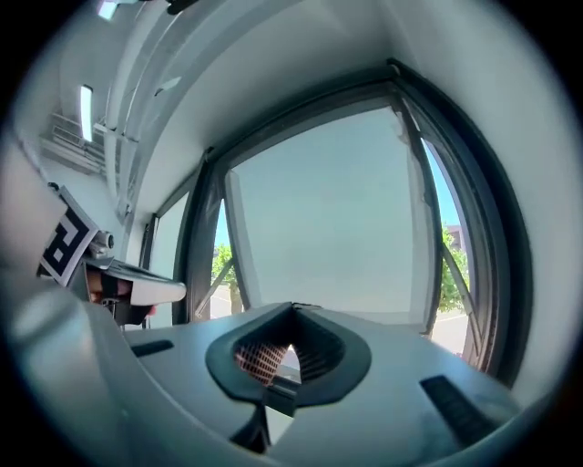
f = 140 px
How far does the camera sit from the panel near [328, 218] in cm? Roughly is fine. Just the number.

46

Depth of the spot at [391, 307] from the viewer in cm? Roughly is fine. Just the number.

37

Now determine: the spot at [375, 284] or the spot at [294, 291], which is farther from the camera?

spot at [294, 291]

Is it the case that the spot at [403, 208] lies farther from the camera than the spot at [340, 180]? True or false?

false

Taking 20 cm as the threshold, is the spot at [393, 216] beyond it from the camera? True or false?

true

What's the z-distance of the spot at [373, 206] from the camera in cm? Roughly is fine. Just the number.

39

Give the 3D distance separating the panel near [328, 218] and the spot at [391, 307]. Report lengths in cm. Roughly is fine. Just the number.

38

